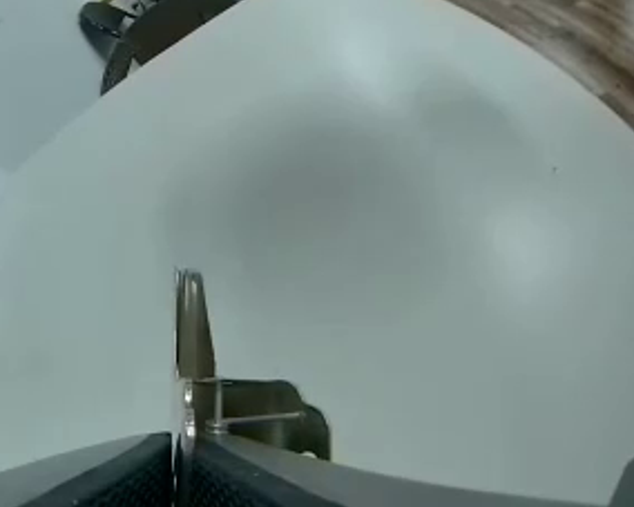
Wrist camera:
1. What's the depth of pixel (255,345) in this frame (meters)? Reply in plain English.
The depth is 0.171 metres.
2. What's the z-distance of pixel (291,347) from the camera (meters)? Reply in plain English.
Somewhere near 0.167 metres.
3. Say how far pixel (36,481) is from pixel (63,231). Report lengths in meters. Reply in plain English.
Looks like 0.297 metres.
